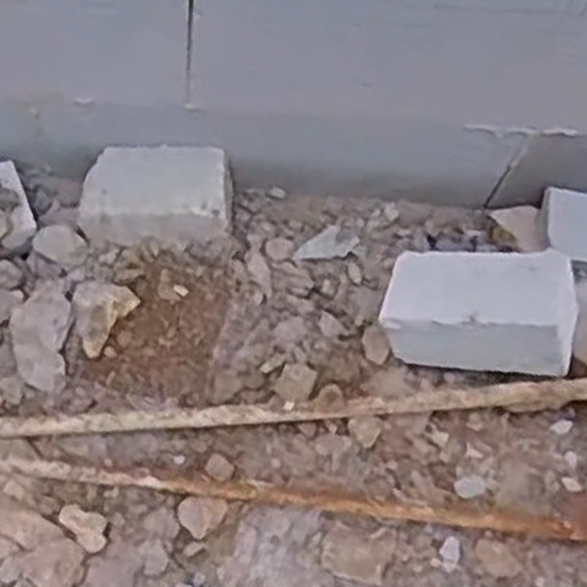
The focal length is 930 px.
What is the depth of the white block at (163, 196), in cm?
119.2
